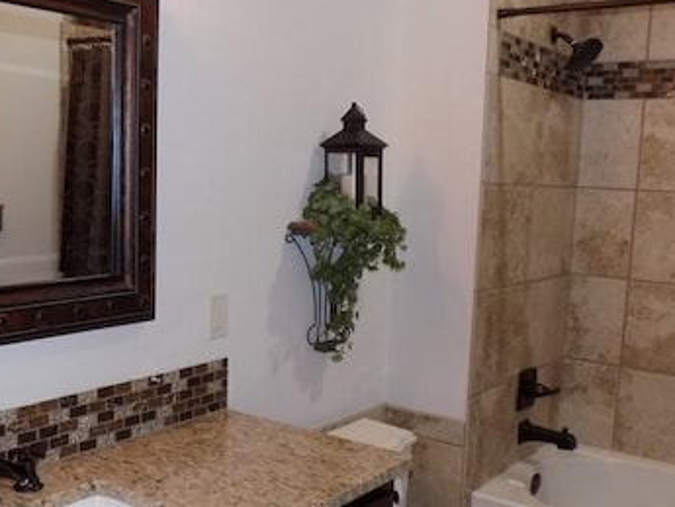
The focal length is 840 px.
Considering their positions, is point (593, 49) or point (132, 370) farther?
point (593, 49)

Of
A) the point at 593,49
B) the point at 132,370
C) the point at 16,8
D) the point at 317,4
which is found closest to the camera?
the point at 16,8

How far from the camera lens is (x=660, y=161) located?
3185mm

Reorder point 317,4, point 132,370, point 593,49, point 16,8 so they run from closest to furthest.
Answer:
1. point 16,8
2. point 132,370
3. point 317,4
4. point 593,49

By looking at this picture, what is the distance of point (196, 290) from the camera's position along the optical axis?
2072 mm

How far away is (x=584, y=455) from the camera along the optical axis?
3.27 metres

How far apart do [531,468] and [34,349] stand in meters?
2.00

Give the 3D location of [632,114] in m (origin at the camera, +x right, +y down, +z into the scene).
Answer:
(1.09, -0.51, 3.23)

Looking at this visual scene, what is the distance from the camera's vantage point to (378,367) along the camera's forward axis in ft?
9.23

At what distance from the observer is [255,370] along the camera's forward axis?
2284mm

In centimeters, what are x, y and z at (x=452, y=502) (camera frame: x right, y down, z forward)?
(37, 81, 273)

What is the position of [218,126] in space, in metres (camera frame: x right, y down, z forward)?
(-0.30, -0.31, 2.10)

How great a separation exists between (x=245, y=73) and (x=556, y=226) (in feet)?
4.95

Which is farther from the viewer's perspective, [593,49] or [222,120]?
[593,49]

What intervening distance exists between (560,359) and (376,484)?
1.83 meters

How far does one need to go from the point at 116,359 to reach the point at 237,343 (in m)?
0.42

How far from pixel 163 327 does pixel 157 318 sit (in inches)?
1.3

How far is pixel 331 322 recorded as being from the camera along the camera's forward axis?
95.3 inches

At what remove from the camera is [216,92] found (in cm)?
208

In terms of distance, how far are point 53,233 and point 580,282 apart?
2.25 metres

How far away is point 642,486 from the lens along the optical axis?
3193 millimetres

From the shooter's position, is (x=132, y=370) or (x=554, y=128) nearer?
(x=132, y=370)

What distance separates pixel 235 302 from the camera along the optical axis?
2.20 metres
